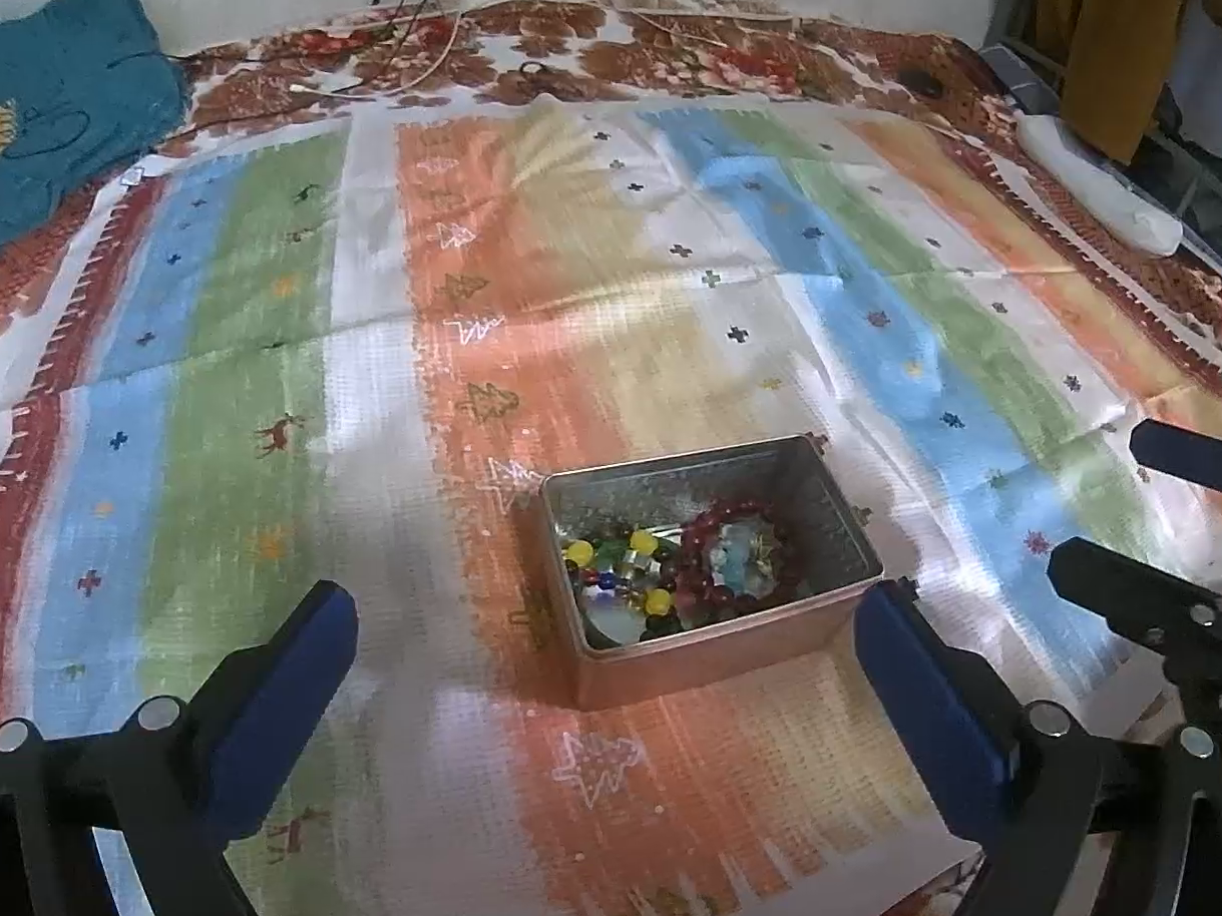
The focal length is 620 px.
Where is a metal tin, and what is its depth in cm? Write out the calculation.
Position in the image: (785, 474)
Endpoints: (683, 455), (737, 674)
Size in the image = sqrt((737 - 683)^2 + (674 - 455)^2) = 226 px
Actual size: about 10.9 cm
Distance from the camera = focal length * actual size / size in the image = 620 * 10.9 / 226 = 29.9 cm
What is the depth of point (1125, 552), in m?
0.341
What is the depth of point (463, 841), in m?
0.208
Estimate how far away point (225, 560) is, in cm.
28.6
